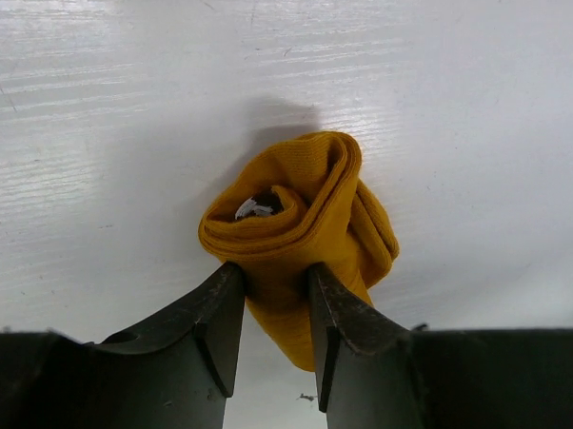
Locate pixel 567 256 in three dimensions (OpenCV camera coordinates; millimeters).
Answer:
(178, 26, 231)

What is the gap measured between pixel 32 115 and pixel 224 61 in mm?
65

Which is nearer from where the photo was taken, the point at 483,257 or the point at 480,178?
the point at 480,178

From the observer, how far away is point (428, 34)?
142 millimetres

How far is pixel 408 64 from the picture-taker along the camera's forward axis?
146 mm

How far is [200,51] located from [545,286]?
25.3cm

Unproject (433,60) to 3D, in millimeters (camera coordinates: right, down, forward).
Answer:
(58, -61, 148)

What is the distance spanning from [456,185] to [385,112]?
5.8cm

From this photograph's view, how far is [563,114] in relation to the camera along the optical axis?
17.7 centimetres

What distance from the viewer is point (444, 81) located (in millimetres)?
153

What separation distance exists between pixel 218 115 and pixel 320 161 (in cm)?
4.1

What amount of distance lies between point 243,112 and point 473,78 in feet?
0.322

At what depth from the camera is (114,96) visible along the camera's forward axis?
0.411 ft

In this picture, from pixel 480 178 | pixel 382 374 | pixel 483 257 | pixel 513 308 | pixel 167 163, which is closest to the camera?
pixel 382 374

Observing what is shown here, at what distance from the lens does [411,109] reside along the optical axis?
0.155 metres

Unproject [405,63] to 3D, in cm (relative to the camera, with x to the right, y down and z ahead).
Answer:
(4.6, -5.9, 14.5)

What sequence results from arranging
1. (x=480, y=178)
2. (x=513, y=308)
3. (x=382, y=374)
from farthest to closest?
(x=513, y=308) → (x=480, y=178) → (x=382, y=374)

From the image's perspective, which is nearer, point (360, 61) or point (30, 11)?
point (30, 11)

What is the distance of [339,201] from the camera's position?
0.134m

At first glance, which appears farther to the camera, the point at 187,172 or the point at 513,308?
the point at 513,308

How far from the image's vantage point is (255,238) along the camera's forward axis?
0.134m

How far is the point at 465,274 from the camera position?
21.4cm

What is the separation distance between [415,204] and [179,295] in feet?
0.392
